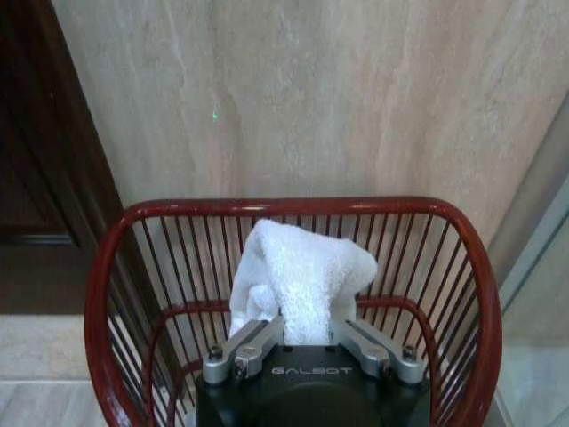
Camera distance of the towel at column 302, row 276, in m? 0.176m
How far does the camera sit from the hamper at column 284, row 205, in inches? 12.7in
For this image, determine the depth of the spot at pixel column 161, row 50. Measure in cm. 26.3cm
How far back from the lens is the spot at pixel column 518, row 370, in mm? 414mm
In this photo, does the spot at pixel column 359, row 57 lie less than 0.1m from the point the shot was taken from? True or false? false
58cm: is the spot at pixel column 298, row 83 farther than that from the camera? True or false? false
